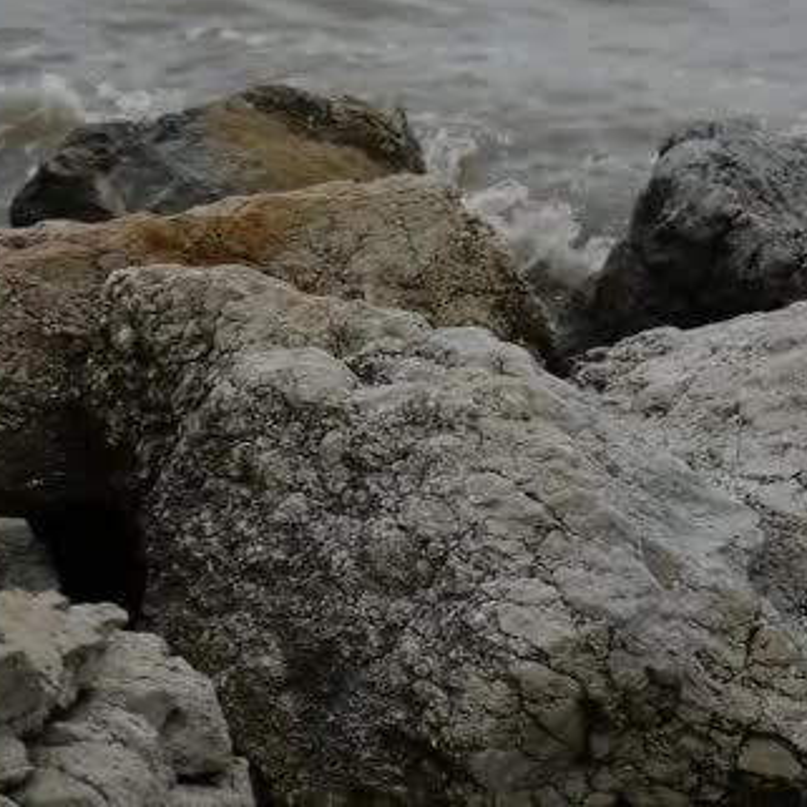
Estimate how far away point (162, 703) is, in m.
3.598
